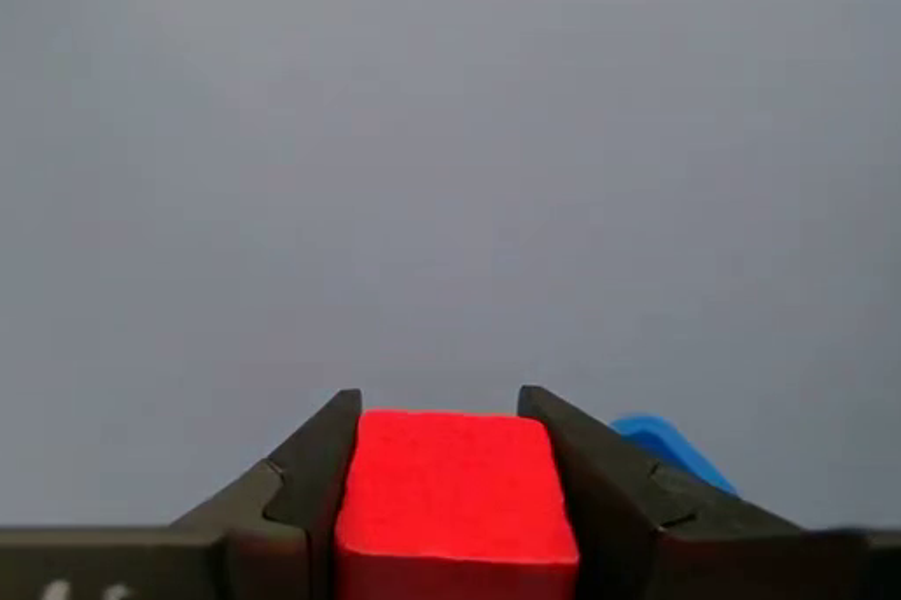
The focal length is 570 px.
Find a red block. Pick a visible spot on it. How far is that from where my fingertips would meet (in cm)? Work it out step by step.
Where the fingertips would meet: pixel (436, 410), depth ≈ 10.9 cm
Red block: pixel (453, 504), depth ≈ 7.2 cm
Forward = object depth - fingertip depth = 7.2 - 10.9 = -3.7 cm
Right of the fingertips ≈ -0.1 cm
Down from the fingertips ≈ 0.6 cm
Straight-line distance = √(forward² + right² + down²) = √((-3.7)² + (-0.1)² + 0.6²) = 3.7 cm
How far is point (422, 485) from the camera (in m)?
0.07
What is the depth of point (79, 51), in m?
0.32
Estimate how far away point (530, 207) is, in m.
0.24
